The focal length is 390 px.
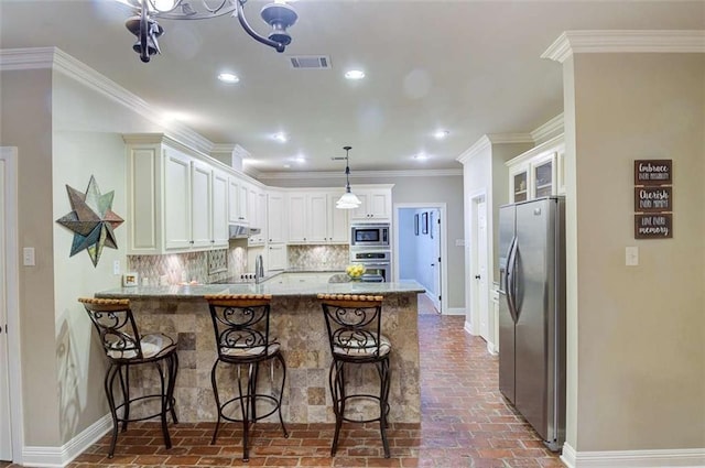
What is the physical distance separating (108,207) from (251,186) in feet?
9.00

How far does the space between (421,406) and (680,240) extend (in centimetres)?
229

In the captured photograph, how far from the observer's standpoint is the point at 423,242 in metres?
9.39

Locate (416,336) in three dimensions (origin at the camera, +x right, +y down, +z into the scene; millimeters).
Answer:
(518, 824, 3166)

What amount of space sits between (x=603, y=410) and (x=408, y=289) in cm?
149

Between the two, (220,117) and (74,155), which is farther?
(220,117)

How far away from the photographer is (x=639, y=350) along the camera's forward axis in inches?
100

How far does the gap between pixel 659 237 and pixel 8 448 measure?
14.9 ft

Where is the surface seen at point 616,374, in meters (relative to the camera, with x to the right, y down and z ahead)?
(1.71, 0.91, 2.55)

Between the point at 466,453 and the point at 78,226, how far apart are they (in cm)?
317

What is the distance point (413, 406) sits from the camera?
10.3ft

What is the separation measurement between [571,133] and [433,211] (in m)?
5.41

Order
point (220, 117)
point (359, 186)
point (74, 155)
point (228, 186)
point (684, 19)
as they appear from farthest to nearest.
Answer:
1. point (359, 186)
2. point (228, 186)
3. point (220, 117)
4. point (74, 155)
5. point (684, 19)

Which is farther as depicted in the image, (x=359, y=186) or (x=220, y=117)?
(x=359, y=186)

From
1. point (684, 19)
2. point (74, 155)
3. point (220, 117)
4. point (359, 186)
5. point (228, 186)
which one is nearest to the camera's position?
point (684, 19)

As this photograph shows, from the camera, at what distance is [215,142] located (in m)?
5.14

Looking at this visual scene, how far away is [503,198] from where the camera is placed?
4992 millimetres

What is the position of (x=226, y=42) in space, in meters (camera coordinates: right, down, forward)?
(-0.78, -1.19, 2.45)

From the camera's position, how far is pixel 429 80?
10.1 ft

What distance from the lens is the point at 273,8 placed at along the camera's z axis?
135 centimetres

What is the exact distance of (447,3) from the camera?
2.07 metres

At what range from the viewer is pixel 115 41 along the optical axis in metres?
2.43

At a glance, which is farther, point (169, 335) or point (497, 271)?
point (497, 271)
